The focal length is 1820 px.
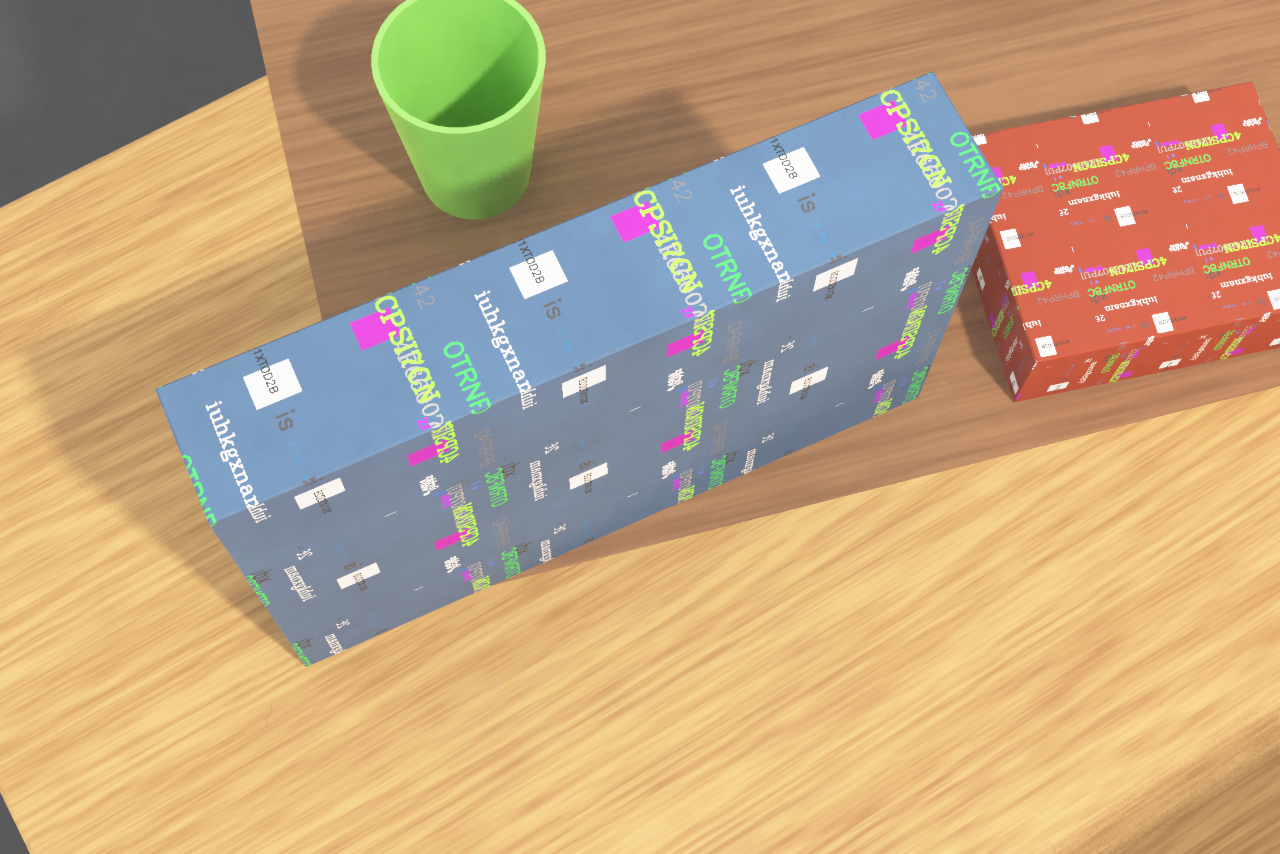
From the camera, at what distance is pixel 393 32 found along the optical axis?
2.672 feet

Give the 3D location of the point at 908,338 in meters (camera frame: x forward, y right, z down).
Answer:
(0.771, 0.114, -0.038)

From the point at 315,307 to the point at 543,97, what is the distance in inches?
6.22

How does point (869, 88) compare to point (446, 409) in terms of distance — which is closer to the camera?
point (446, 409)

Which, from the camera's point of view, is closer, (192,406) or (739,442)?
(192,406)

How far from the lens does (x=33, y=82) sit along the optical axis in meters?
1.66

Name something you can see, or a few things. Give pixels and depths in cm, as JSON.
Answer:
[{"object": "cup", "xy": [463, 87], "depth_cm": 87.6}]

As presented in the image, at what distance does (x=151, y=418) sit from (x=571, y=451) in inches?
9.65

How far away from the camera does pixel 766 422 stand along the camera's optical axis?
0.79 meters

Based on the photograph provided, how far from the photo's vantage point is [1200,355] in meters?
0.85

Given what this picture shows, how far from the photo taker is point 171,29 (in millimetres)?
1677

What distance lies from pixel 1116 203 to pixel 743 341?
0.811ft

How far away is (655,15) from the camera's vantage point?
3.056 feet

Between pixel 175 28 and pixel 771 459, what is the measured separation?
104.3cm

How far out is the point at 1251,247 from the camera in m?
0.83

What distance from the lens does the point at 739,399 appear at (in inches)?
29.31

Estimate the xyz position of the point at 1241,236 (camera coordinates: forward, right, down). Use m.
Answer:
(0.834, 0.276, -0.087)
